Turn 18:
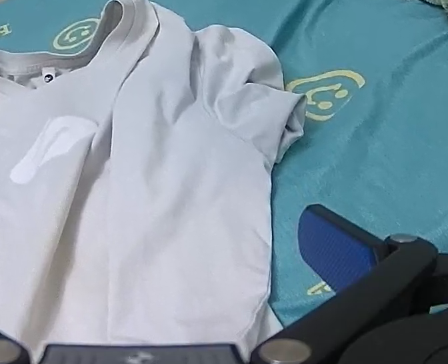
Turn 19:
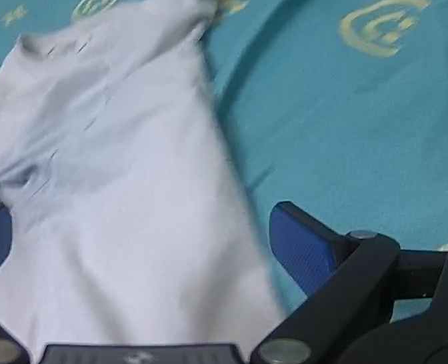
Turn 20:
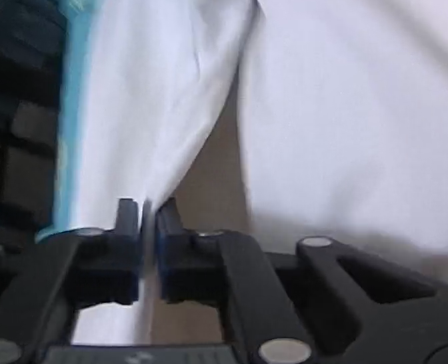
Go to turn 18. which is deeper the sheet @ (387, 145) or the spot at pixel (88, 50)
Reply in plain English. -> The spot at pixel (88, 50) is farther.
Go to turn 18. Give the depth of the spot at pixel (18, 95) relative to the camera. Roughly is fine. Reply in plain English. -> Its depth is about 52 cm.
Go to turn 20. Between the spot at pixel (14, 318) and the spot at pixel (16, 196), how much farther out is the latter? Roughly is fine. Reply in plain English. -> Just about 151 cm.
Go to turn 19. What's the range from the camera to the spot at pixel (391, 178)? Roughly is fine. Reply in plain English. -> Estimated at 26 cm.
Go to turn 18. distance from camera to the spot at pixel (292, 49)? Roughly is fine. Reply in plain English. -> Depth: 48 cm.
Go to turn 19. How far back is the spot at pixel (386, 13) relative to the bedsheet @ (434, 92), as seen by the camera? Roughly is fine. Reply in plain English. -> Around 7 cm, I think.
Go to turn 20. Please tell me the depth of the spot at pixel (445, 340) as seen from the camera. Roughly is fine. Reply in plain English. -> 6 cm or so.
